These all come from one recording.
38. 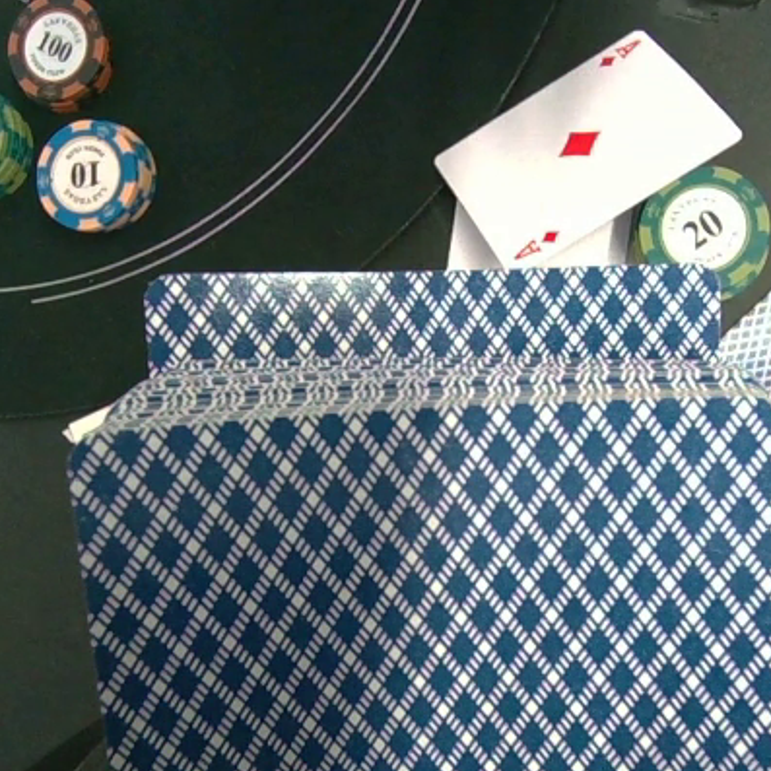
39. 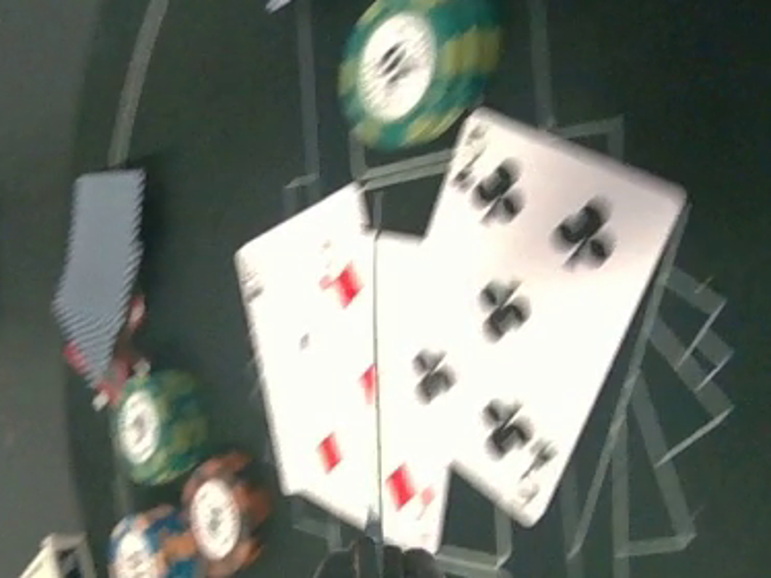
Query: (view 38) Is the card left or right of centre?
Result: Right.
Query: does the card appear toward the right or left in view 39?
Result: Right.
